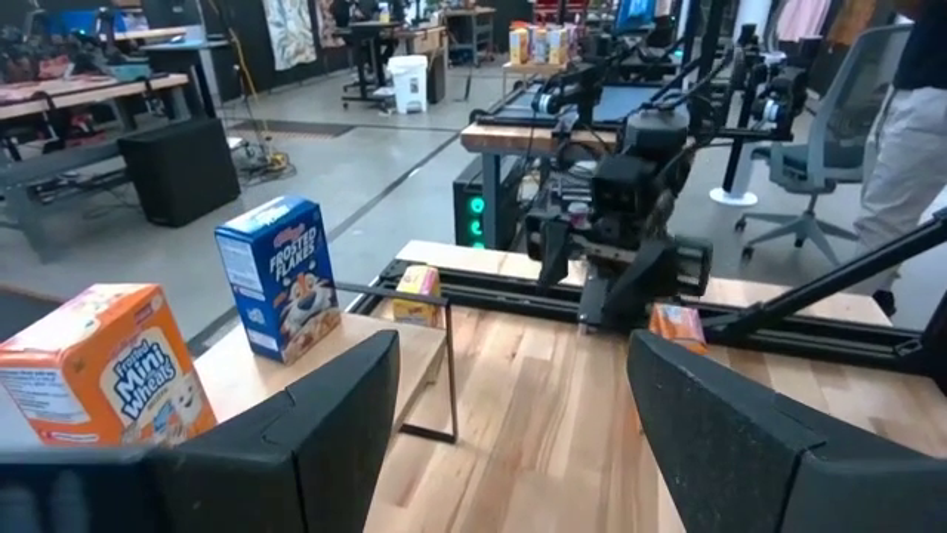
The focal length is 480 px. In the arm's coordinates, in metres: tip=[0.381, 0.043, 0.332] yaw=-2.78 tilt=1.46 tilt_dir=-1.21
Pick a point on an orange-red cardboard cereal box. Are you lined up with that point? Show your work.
Orange-red cardboard cereal box: at (99, 379)
Where the gripper would land, going straight down: below the image
Gap right in the image ~ -0.212 m
Gap up in the image ~ 0.108 m
Image right, in the arm's axes = (cos(yaw), sin(yaw)) = (cos(-2.78), sin(-2.78)) = (-0.935, -0.354)
Image up, in the arm's axes = (-sin(yaw), cos(yaw)) = (0.354, -0.935)
Move = gap right * image right + gap up * image up = -0.212 * (-0.935, -0.354) + 0.108 * (0.354, -0.935) = (0.236, -0.026) m
Target = tip + move = (0.381, 0.043) + (0.236, -0.026) = (0.617, 0.017) m
Length of the move = sqrt(0.236**2 + (-0.026)**2) = 0.237 m
Lined up (within 0.02 m)? 0.237 >= 0.02, so no
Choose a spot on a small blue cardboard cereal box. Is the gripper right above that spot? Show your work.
Small blue cardboard cereal box: at (271, 242)
Where the gripper would land, going straight down: below the image
Gap right in the image ~ -0.166 m
Gap up in the image ~ 0.240 m
Image right, in the arm's axes = (cos(yaw), sin(yaw)) = (cos(-2.78), sin(-2.78)) = (-0.935, -0.354)
Image up, in the arm's axes = (-sin(yaw), cos(yaw)) = (0.354, -0.935)
Move = gap right * image right + gap up * image up = -0.166 * (-0.935, -0.354) + 0.240 * (0.354, -0.935) = (0.240, -0.166) m
Target = tip + move = (0.381, 0.043) + (0.240, -0.166) = (0.621, -0.123) m
Length of the move = sqrt(0.240**2 + (-0.166)**2) = 0.292 m
Lined up (within 0.02 m)? 0.292 >= 0.02, so no
